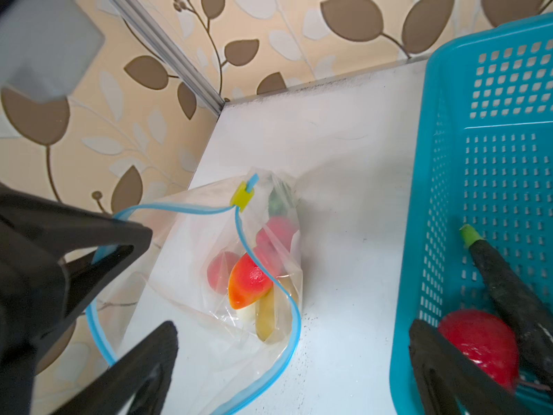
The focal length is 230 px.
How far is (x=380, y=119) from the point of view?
37.7 cm

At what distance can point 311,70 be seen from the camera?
1.679 ft

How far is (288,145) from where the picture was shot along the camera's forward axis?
0.464 metres

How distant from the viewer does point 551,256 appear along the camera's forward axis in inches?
8.24

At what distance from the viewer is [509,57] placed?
0.741 feet

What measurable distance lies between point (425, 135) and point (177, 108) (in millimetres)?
609

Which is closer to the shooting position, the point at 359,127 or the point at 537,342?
the point at 537,342

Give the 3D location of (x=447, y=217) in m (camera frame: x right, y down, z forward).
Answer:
(0.198, 0.010, 0.254)

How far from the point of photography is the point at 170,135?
0.623 metres

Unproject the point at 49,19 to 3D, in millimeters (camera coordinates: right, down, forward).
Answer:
(-64, -50, 70)

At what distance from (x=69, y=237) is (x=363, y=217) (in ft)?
1.013

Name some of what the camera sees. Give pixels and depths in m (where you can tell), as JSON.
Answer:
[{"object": "dark eggplant", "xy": [514, 287], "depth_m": 0.197}, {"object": "yellow-brown potato", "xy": [267, 320]}, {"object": "orange-red pepper", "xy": [250, 282], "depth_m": 0.280}]

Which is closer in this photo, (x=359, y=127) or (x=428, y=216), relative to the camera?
(x=428, y=216)

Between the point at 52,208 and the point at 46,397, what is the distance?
58.0 cm

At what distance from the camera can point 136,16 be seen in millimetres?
517

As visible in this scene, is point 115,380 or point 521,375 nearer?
point 115,380

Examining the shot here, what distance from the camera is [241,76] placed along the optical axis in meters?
0.597

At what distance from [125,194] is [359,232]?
1.677ft
